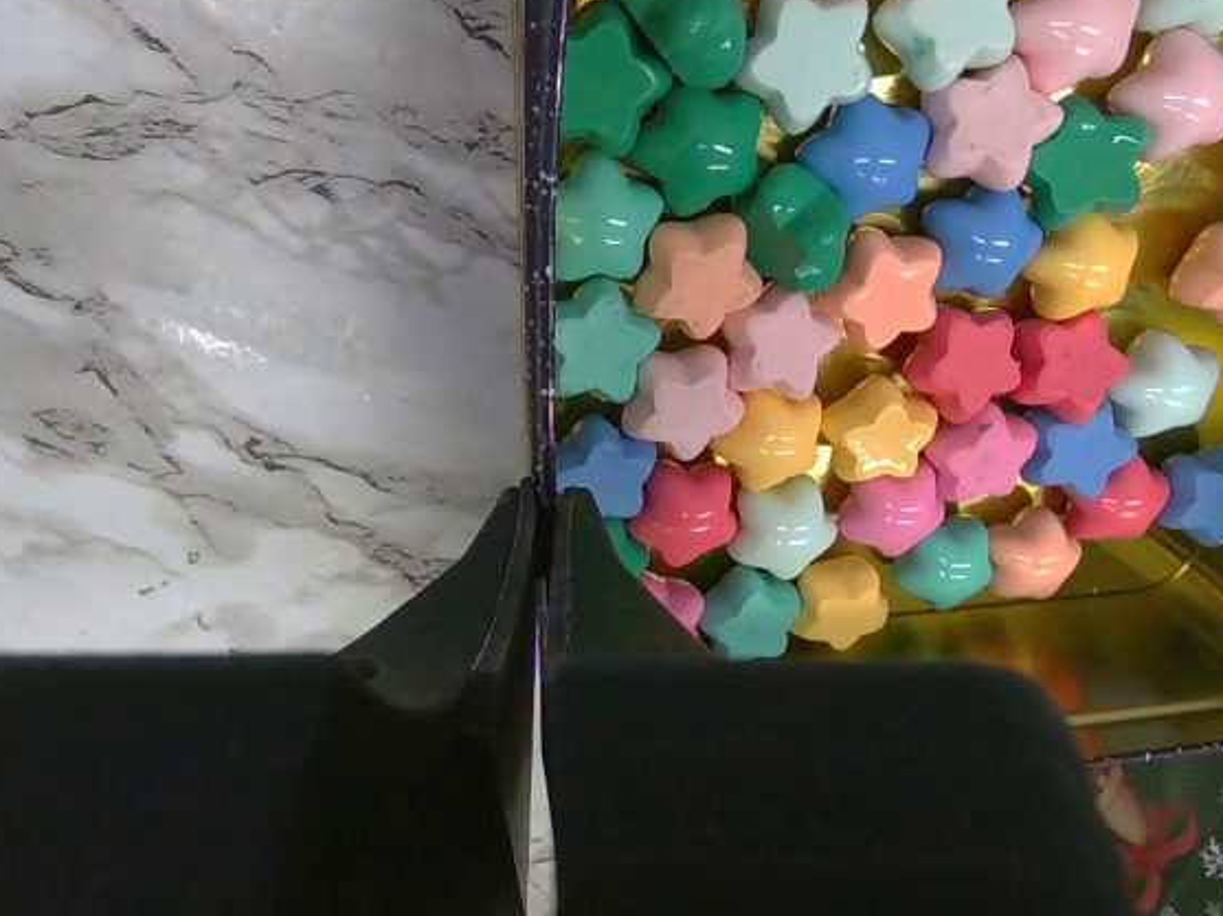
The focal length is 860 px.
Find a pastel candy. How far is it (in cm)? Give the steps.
Position in the image: (826, 260)
Edges: (757, 189), (837, 276)
Apparent size = sqrt((837 - 757)^2 + (276 - 189)^2) = 118 px
Real size ≈ 2.2 cm
Distance = focal length * real size / apparent size = 860 * 2.2 / 118 = 16.0 cm
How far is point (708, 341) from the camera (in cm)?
17.1
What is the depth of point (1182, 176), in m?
0.17
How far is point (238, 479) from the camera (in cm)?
18.0
